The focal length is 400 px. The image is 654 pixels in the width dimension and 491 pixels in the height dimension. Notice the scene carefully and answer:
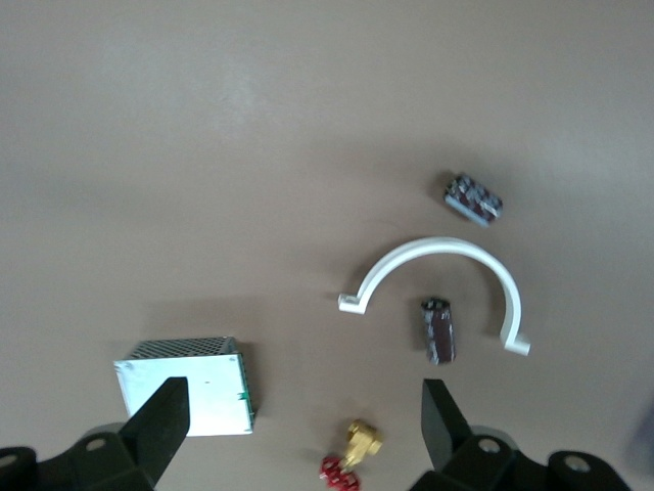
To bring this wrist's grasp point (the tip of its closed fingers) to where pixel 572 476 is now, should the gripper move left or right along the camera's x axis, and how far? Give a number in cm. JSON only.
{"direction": "right", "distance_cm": 6.7}

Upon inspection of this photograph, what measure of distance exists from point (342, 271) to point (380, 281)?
4.0cm

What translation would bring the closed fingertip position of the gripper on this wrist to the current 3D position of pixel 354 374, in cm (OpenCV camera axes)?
(3.7, 7.7, 27.7)

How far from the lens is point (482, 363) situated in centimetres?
43.2

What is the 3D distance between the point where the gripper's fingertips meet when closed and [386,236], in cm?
25.1

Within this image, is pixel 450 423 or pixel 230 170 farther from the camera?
pixel 230 170

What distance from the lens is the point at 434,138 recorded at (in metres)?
0.366

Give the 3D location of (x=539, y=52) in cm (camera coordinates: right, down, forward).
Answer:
(18.2, -17.2, 34.2)

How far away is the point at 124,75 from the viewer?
0.358 metres

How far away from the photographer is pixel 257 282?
0.413 metres

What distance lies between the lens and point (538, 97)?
1.157ft

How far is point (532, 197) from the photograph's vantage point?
0.379 meters

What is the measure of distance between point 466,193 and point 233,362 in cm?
27.7

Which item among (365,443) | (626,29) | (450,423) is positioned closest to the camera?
(450,423)

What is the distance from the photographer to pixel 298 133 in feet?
1.209

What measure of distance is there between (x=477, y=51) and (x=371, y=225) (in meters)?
0.180

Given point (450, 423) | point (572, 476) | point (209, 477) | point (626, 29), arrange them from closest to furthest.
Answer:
1. point (572, 476)
2. point (450, 423)
3. point (626, 29)
4. point (209, 477)

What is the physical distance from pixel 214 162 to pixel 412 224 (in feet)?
0.659

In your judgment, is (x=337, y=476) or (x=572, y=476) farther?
(x=337, y=476)

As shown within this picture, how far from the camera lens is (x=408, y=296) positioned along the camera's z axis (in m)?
0.412

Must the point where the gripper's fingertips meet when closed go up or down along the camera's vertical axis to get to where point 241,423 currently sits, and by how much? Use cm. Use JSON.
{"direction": "down", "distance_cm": 12.2}

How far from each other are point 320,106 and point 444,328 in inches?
9.62

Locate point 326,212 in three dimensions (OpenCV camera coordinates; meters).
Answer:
(-0.004, -0.037, 0.389)

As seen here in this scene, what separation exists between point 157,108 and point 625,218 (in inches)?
18.05

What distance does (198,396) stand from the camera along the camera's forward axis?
1.343 feet

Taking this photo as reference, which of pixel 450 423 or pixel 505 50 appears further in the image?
pixel 505 50

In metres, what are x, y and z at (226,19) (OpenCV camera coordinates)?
(-0.091, -0.200, 0.342)
